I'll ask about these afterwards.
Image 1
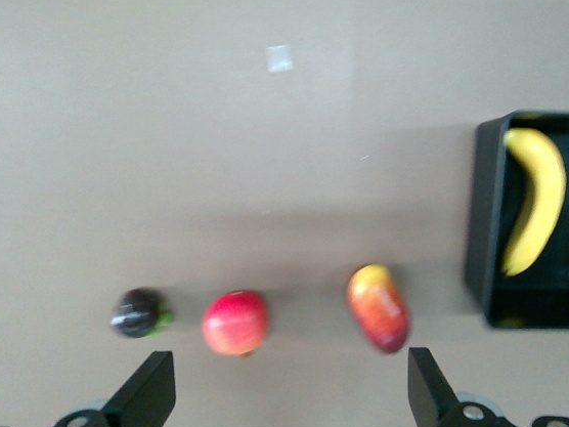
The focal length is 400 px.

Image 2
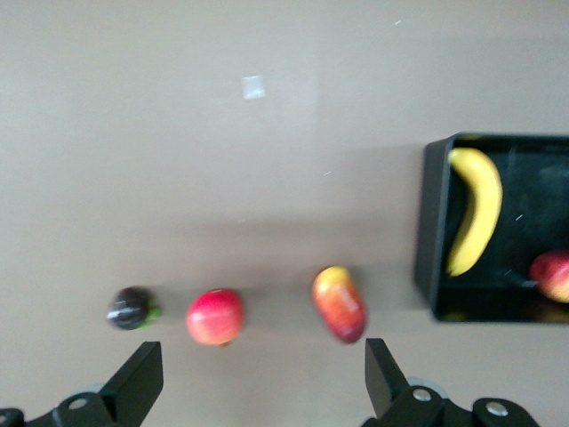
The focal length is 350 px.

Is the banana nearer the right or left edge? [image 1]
Right
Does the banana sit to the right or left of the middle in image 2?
Right
